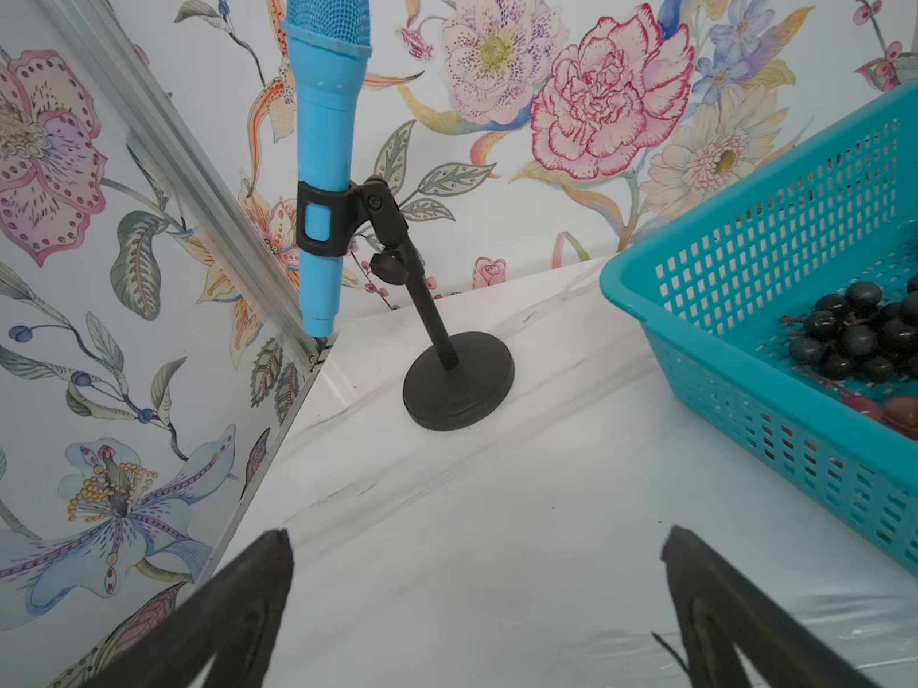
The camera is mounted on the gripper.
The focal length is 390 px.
With the gripper as reference, the black stand seen at <458, 382> sits to the left.
Measured left/right from the fingertips, the blue microphone seen at <327, 118> sits 9.2cm left.
To center on the grapes seen at <917, 333>, the arm must translate right.
The gripper, to aim squarely at the blue microphone seen at <327, 118>, must move in the image up.
The z-distance from the camera to the grapes seen at <917, 333> is 22.7cm.
